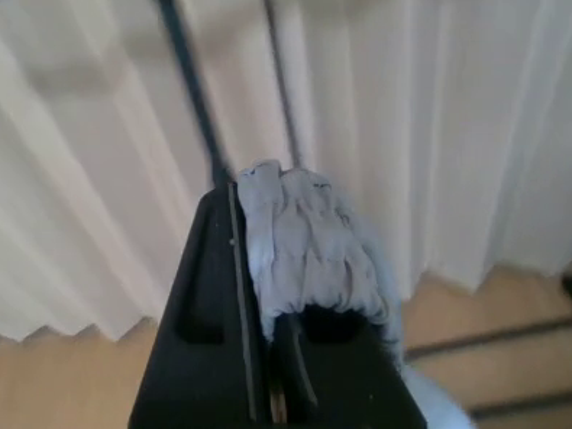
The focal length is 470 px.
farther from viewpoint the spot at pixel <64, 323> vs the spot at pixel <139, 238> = spot at pixel <64, 323>
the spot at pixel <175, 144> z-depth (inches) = 33.3
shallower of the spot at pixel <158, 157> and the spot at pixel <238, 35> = spot at pixel <238, 35>
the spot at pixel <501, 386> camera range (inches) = 46.8
